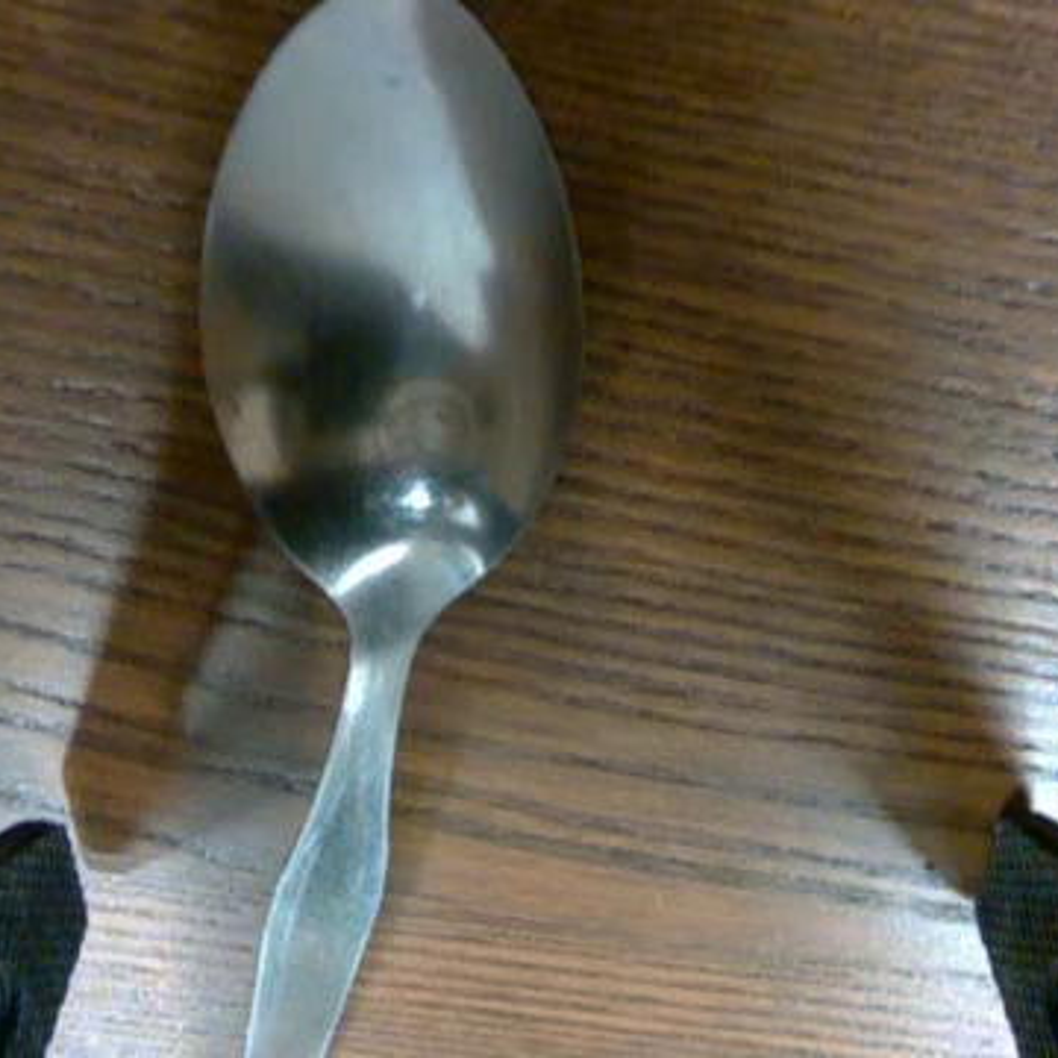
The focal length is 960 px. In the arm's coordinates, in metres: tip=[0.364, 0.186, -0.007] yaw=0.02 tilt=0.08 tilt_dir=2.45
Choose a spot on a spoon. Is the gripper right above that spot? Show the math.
Spoon: at (389, 324)
Going straight down, the gripper lands at: (530, 848)
Offset right in the image: about -0.010 m
Offset up in the image: about 0.055 m
Image right, in the arm's axes = (cos(yaw), sin(yaw)) = (cos(0.02), sin(0.02)) = (1.000, 0.020)
Image up, in the arm's axes = (-sin(yaw), cos(yaw)) = (-0.020, 1.000)
Move = offset right * image right + offset up * image up = -0.010 * (1.000, 0.020) + 0.055 * (-0.020, 1.000) = (-0.011, 0.055) m
Goal = tip + move = (0.364, 0.186) + (-0.011, 0.055) = (0.353, 0.241) m
Distance to move = sqrt((-0.011)^2 + 0.055^2) = 0.056 m
Lined up (within 0.02 m)? 0.056 >= 0.02, so no
